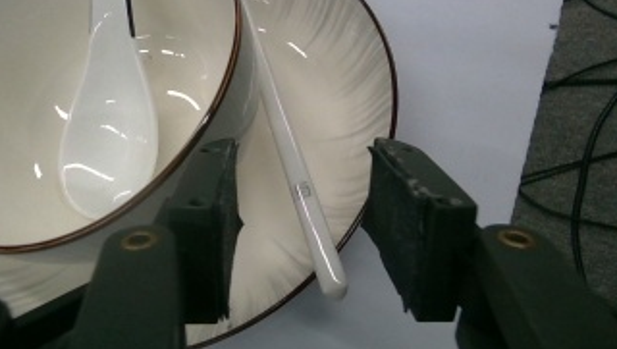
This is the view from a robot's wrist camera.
depth to the plate located at (359, 83):
166 mm.
the chopstick located at (290, 164) depth estimate:
137 mm.
point (124, 110) distance from lens:
150 mm.
point (112, 236) camera depth:
72 mm.
farthest of point (569, 209) and point (166, 97):
Point (569, 209).
farther item, point (411, 66) vs point (565, 220):
Point (565, 220).
Distance (point (569, 209), point (565, 220)):
25 mm.
